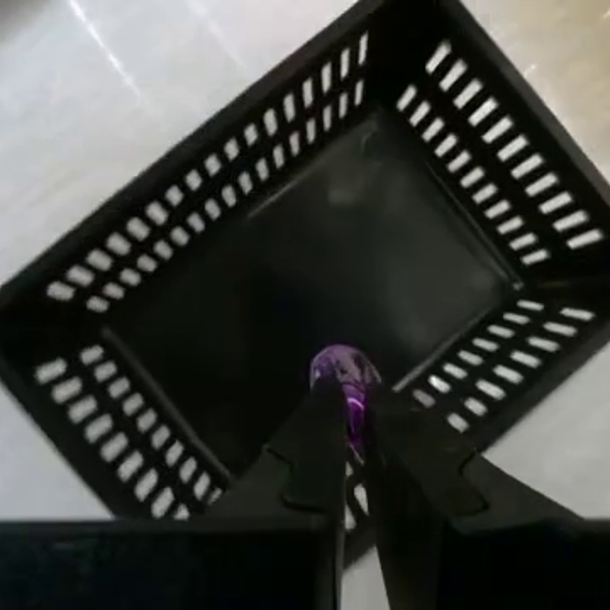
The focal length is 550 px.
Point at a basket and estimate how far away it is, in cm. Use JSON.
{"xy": [317, 255], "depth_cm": 19.3}
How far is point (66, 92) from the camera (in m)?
0.194
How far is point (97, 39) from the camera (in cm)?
19.5
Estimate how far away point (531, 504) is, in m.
0.061
